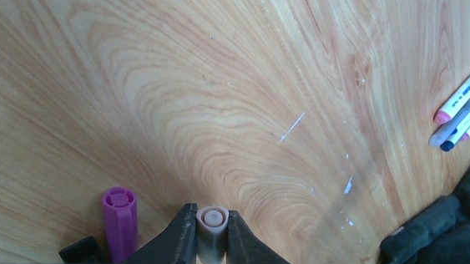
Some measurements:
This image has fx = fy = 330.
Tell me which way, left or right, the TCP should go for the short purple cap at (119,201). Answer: left
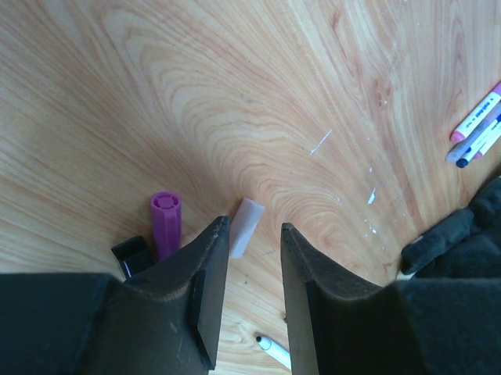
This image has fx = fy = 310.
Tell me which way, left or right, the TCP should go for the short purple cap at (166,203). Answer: left
